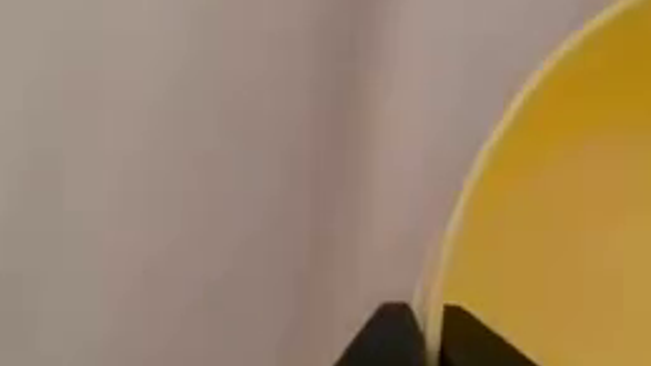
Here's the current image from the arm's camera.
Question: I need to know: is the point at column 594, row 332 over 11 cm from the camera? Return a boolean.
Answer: true

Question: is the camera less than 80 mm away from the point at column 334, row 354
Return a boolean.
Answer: false

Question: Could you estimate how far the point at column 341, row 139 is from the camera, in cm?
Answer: 18.1 cm, roughly.

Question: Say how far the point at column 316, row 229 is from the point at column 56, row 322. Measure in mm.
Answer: Somewhere around 56 mm.

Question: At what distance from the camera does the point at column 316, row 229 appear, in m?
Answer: 0.174 m.

